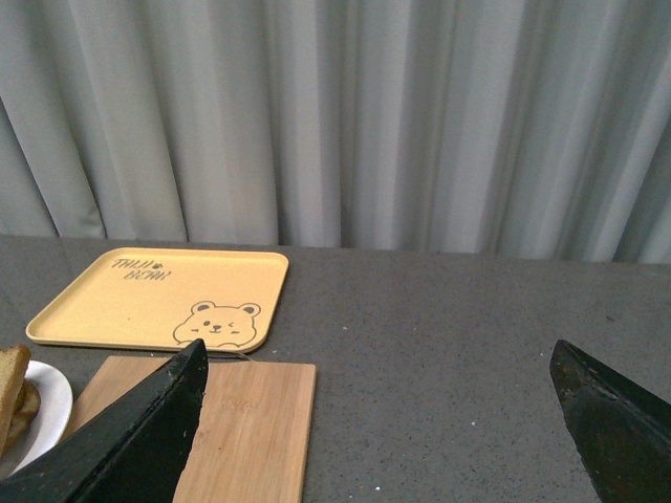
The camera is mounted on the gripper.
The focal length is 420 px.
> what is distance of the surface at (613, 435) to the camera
8.0 centimeters
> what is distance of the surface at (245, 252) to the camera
69.9 centimeters
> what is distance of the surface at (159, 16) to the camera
57.5 centimeters
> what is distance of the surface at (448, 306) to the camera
58.8 centimeters
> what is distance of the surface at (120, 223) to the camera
74.7 centimeters
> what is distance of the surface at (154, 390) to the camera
7.9 centimeters
